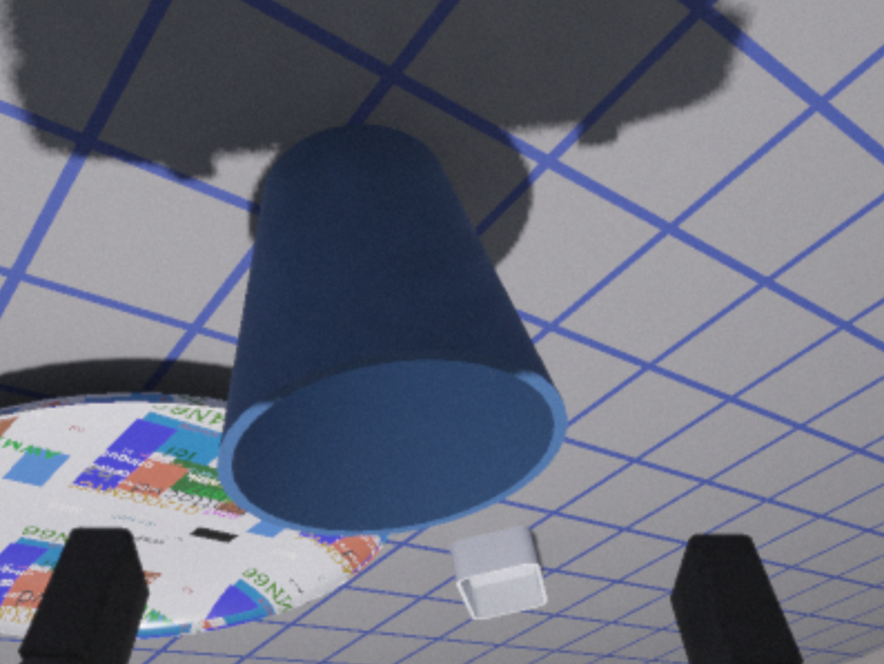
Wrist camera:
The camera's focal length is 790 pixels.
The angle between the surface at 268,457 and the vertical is 8 deg.
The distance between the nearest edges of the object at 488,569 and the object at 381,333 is 21.7 cm.
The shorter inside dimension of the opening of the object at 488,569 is 3.9 cm.
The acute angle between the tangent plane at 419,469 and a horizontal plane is 82 deg.
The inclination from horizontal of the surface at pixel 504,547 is 90 deg.
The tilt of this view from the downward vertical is 53 deg.
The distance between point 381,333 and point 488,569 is 29.1 cm.
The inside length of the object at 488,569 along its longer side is 6.3 cm.
